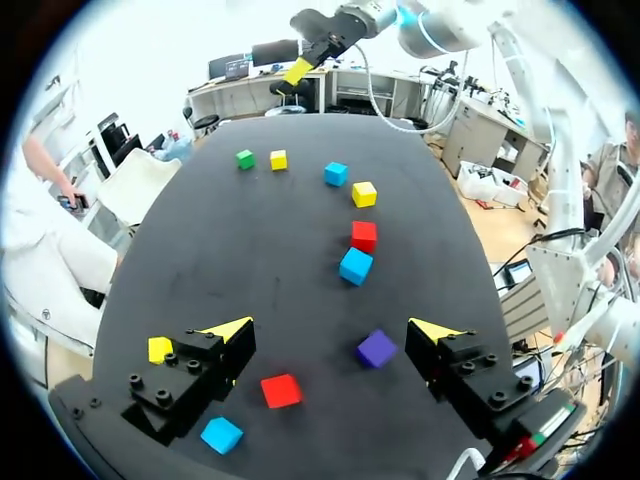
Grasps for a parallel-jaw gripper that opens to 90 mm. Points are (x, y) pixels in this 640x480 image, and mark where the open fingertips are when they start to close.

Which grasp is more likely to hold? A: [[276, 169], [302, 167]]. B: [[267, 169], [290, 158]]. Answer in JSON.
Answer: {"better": "B", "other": "slips"}

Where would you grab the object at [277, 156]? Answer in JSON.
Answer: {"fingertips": [[267, 164], [291, 162]]}

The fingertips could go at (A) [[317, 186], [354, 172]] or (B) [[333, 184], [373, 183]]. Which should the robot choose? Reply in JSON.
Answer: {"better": "A", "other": "slips"}

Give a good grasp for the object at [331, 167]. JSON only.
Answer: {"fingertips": [[323, 174], [349, 182]]}

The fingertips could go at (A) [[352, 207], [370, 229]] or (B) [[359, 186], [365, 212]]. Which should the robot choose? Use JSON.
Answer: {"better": "B", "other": "misses"}

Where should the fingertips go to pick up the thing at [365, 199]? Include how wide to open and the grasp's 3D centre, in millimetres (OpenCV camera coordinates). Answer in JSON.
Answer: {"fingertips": [[347, 210], [382, 194]], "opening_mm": 78, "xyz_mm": [60, -72, 342]}

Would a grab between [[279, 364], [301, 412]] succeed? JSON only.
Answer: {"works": true}

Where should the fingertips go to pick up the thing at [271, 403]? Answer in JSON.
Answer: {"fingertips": [[260, 395], [308, 384]]}

